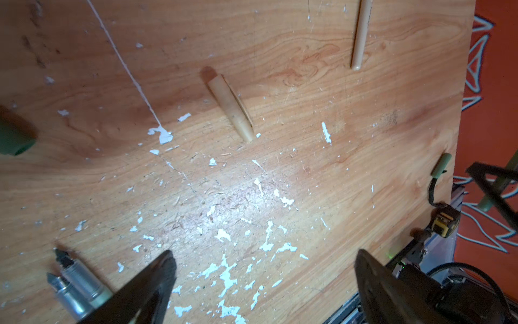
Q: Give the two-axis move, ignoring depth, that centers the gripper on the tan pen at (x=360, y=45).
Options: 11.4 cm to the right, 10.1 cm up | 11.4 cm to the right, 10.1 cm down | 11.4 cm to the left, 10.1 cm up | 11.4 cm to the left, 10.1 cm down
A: 11.4 cm to the right, 10.1 cm up
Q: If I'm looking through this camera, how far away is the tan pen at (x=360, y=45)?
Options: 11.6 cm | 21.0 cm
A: 21.0 cm
